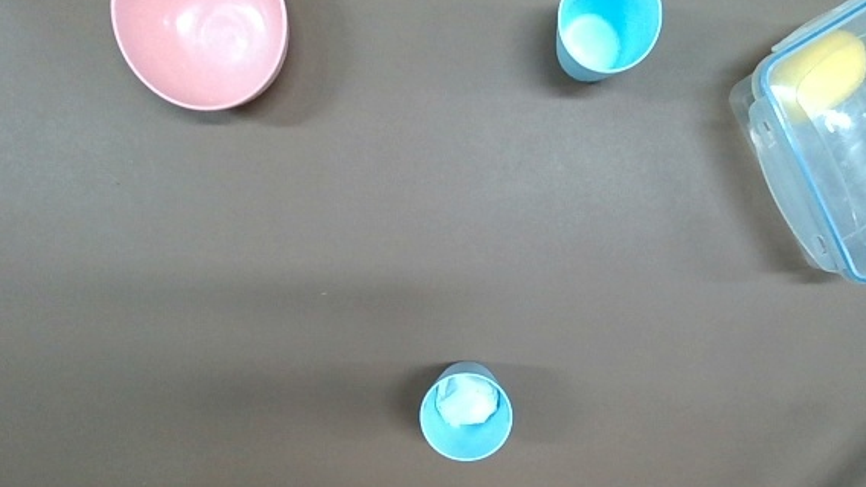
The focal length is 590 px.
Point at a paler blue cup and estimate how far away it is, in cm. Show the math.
Position in the image: (609, 11)
Edges: (558, 23), (660, 23)
Span in pixels = 660 - 558 = 102 px
True span ≈ 8.3 cm
Distance = focal length * true span / span in pixels = 590 * 8.3 / 102 = 48.0 cm
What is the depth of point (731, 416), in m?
0.566
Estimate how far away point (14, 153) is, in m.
0.519
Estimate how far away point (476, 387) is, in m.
0.532
